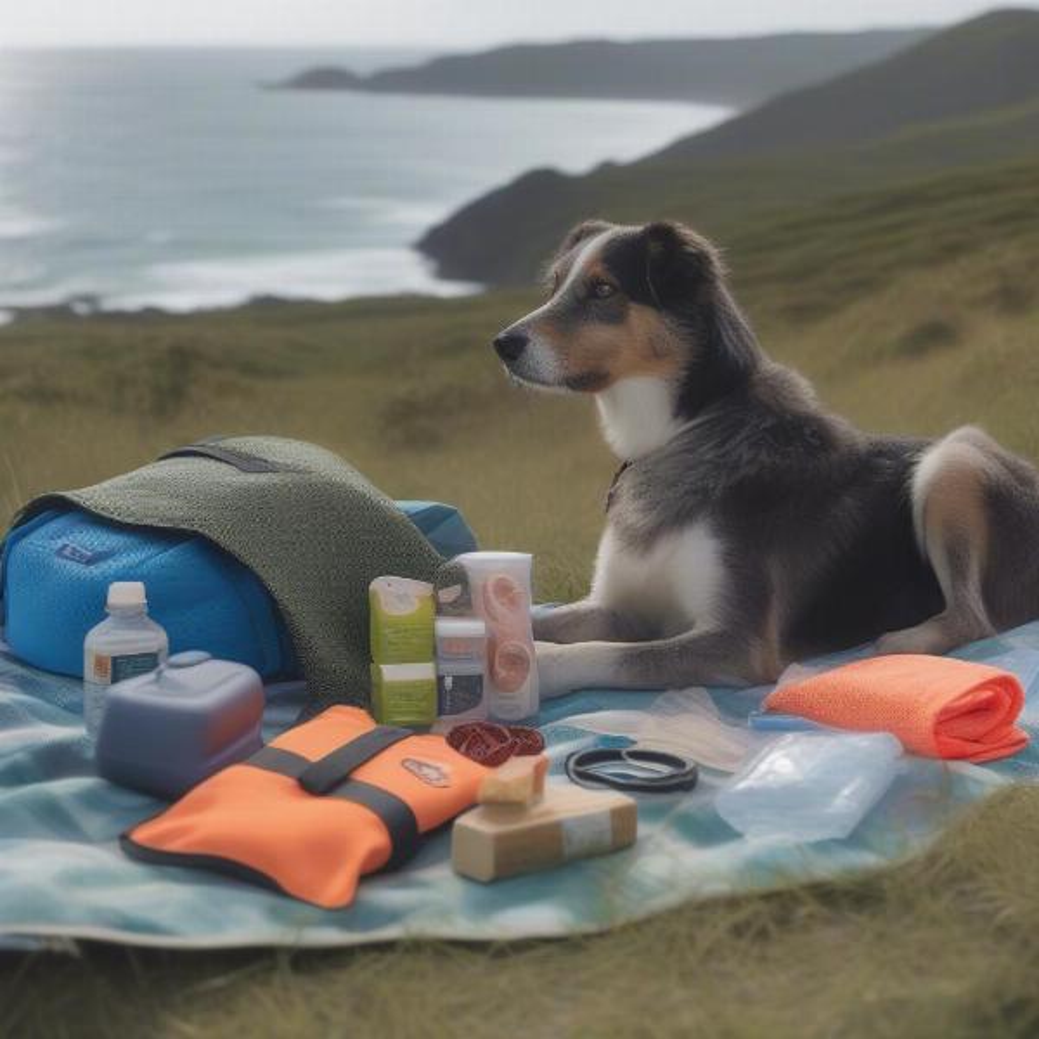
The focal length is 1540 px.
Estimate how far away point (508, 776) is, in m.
3.111
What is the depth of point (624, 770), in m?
3.613
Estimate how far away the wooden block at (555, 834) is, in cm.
313.1
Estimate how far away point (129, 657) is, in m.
3.843
